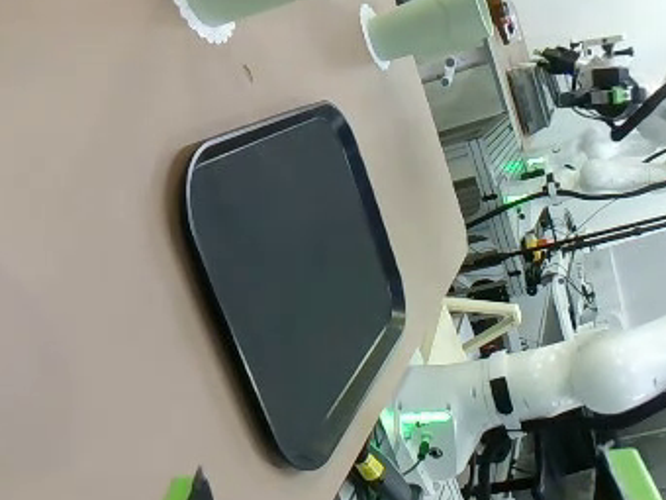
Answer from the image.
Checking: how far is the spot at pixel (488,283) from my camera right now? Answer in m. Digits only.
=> 2.606
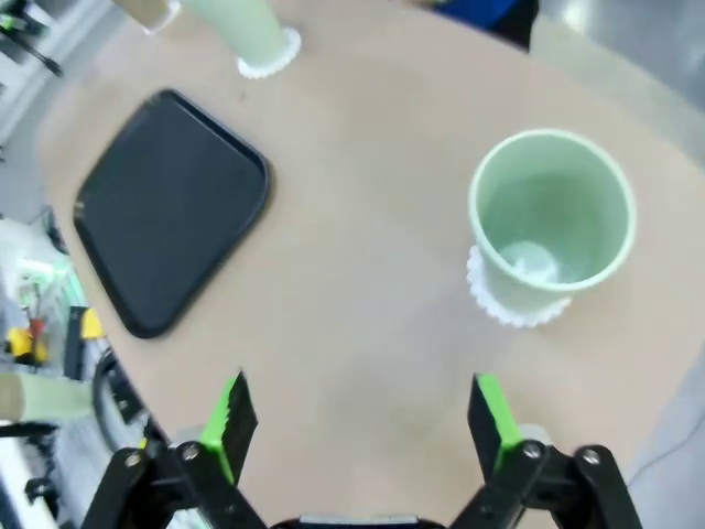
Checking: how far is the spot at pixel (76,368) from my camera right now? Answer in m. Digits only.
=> 0.646
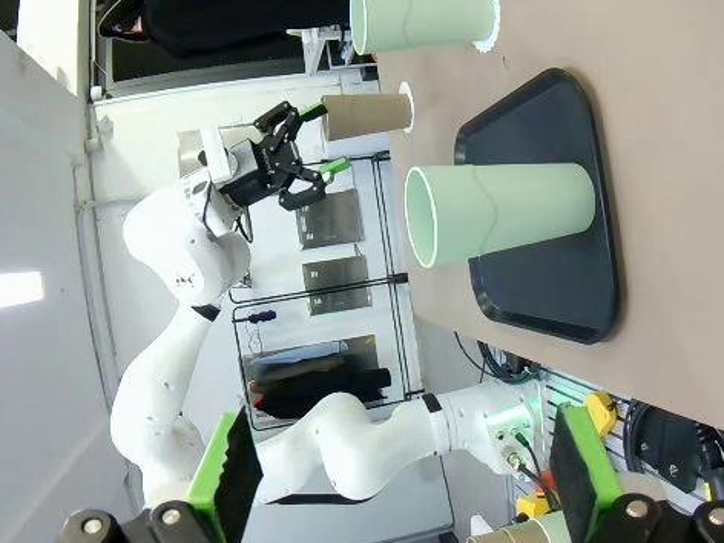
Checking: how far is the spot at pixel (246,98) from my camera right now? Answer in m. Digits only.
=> 4.223
